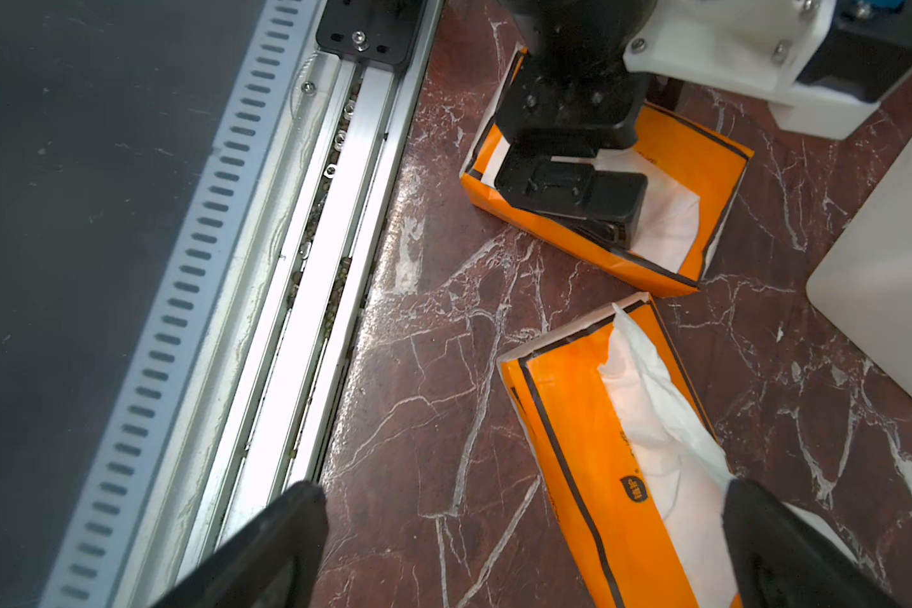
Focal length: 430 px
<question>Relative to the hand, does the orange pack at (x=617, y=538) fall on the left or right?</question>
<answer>Right</answer>
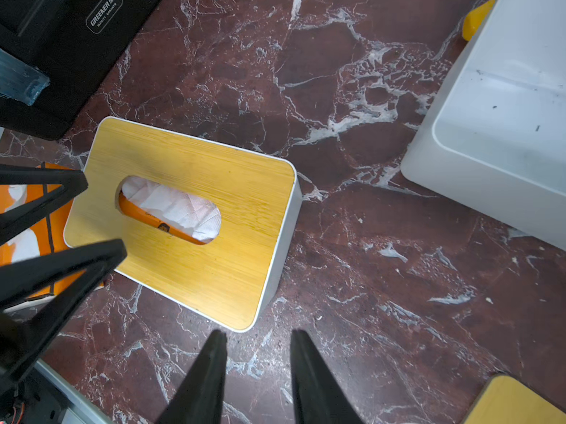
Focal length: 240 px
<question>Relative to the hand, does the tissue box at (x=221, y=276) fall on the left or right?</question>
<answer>Left</answer>
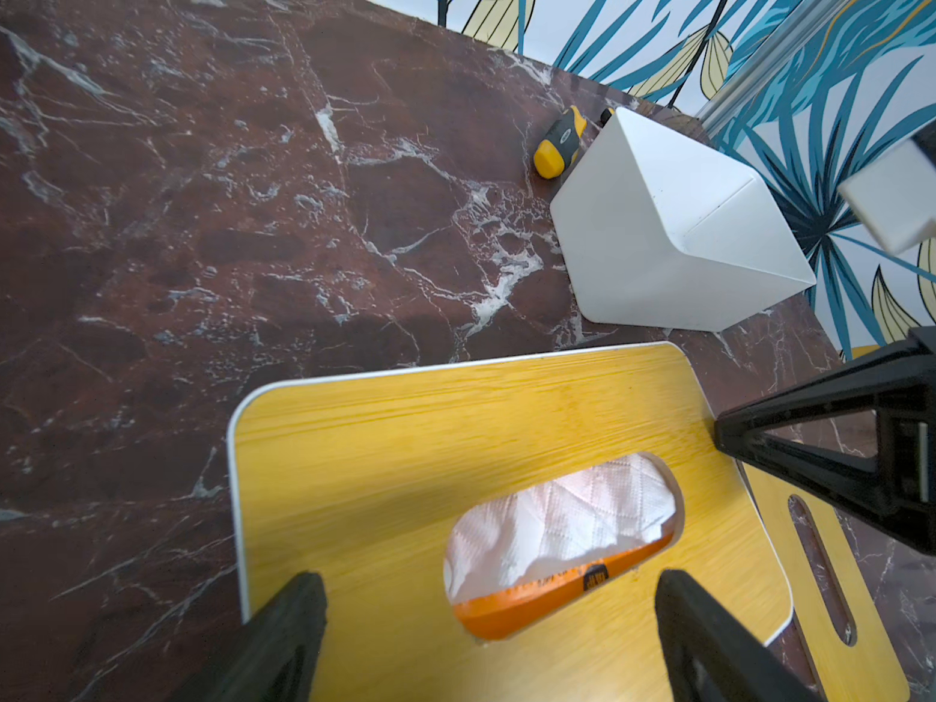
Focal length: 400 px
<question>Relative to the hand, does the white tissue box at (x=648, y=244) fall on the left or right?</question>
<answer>Right</answer>
